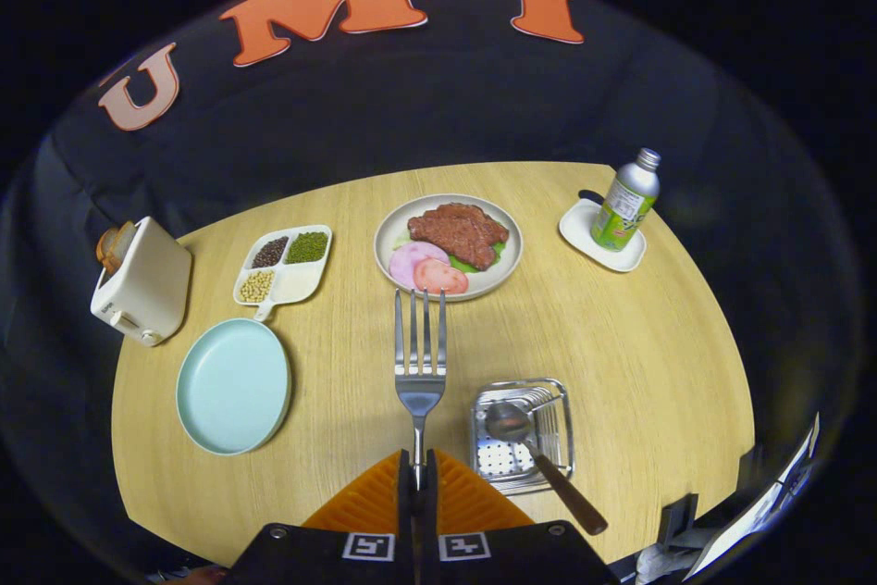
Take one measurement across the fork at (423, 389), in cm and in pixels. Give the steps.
Real size ≈ 2.5 cm
Edge pixels: (396, 390), (443, 389)
Apparent size = √((443 − 396)² + (390 − 389)²) = 47 px
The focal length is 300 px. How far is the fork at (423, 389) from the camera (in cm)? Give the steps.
Depth = focal length × real size / apparent size = 300 × 2.5 / 47 = 16.0 cm
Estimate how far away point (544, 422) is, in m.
0.286
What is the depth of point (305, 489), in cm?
29.0
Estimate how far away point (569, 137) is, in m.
0.496
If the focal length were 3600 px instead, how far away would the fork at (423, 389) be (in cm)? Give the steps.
Depth = focal length × real size / apparent size = 3600 × 2.5 / 47 = 191.5 cm
